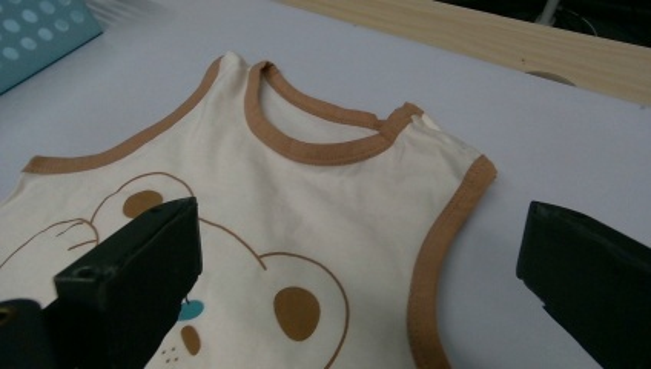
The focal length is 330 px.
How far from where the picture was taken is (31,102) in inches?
10.61

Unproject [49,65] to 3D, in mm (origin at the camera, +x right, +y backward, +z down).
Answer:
(-246, -296, -106)

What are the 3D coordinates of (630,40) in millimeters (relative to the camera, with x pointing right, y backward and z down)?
(1118, -1218, -526)

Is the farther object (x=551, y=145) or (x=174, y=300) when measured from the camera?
(x=551, y=145)

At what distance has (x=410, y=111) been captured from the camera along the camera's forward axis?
20.0cm

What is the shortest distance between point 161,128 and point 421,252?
188 mm

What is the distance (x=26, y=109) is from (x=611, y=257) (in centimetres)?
36.3

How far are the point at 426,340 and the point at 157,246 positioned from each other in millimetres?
113

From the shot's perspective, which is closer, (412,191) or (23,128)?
(412,191)

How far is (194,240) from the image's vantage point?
0.278 ft

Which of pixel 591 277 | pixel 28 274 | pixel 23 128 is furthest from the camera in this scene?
pixel 23 128

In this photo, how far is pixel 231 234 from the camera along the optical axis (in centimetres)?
17.6

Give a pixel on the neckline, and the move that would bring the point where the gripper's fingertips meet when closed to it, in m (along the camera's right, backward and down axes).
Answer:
(330, 145), offset (-0.005, -0.083, -0.029)

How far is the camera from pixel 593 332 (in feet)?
0.225

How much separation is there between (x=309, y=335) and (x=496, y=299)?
0.082 m

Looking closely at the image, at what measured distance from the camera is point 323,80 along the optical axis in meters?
0.240

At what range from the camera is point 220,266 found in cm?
16.6

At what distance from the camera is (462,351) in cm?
13.4
